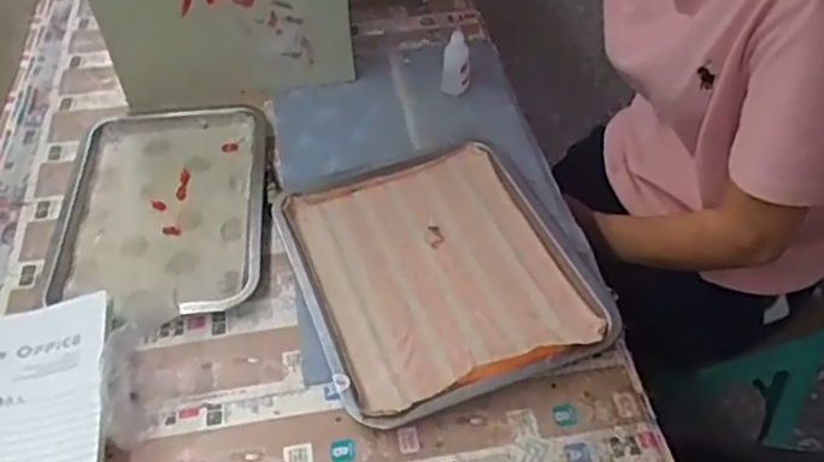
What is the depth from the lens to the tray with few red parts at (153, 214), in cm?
80.5
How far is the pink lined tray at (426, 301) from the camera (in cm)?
73.2
